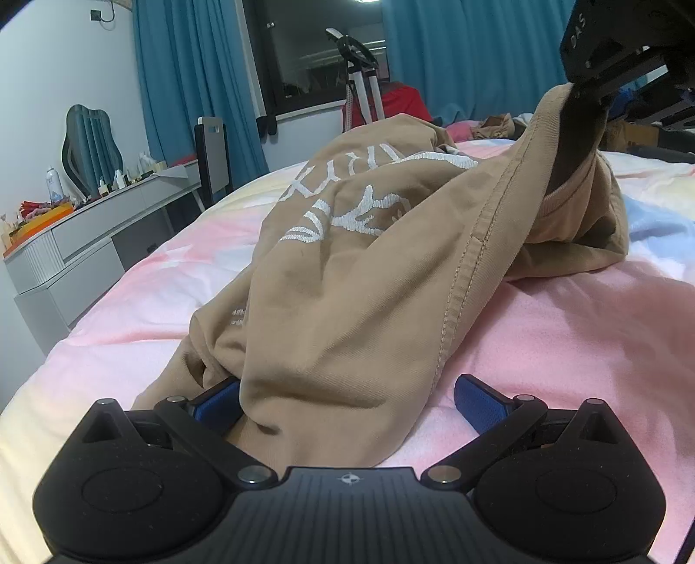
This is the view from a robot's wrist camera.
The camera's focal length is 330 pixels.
the depth at pixel x=220, y=153, in centimeters?
=> 132.5 centimetres
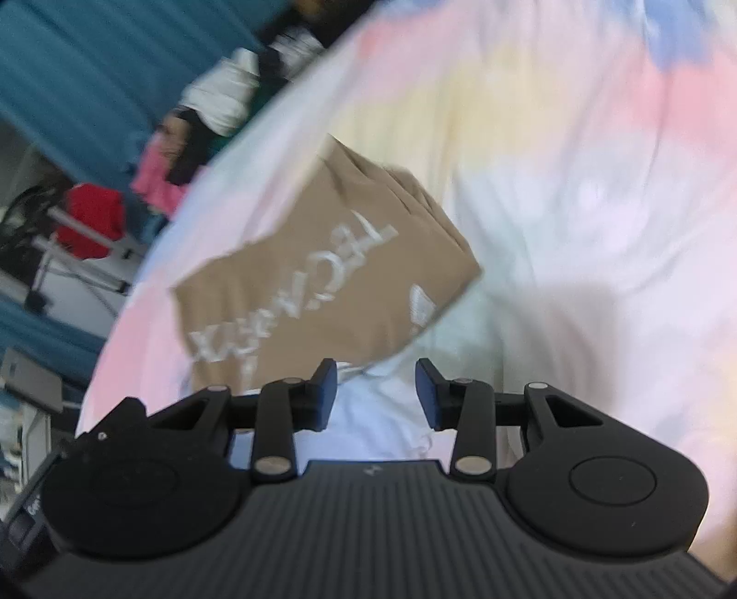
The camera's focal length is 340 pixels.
the depth at pixel x=573, y=406, in centimeters?
=> 7.5 centimetres
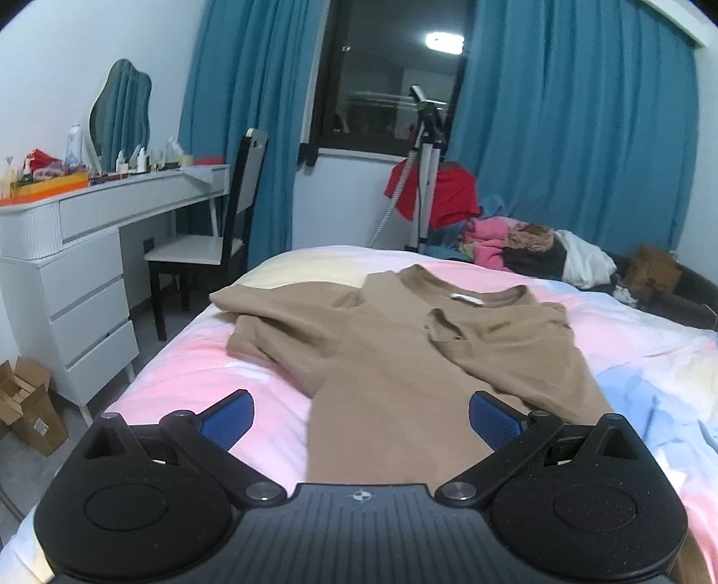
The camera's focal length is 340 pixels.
the depth at pixel x=475, y=249, in centimeters?
=> 135.9 centimetres
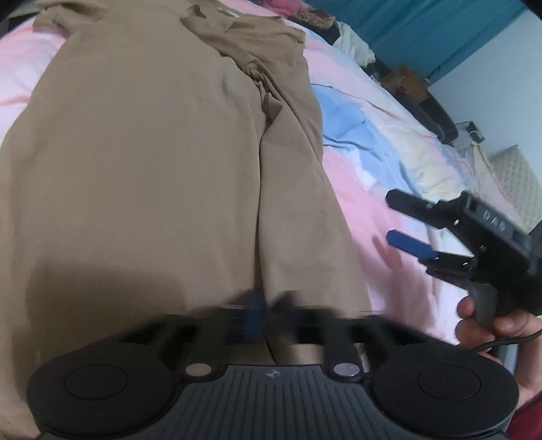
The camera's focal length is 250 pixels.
the depth at pixel x=192, y=322, in centimeters?
=> 8.9 centimetres
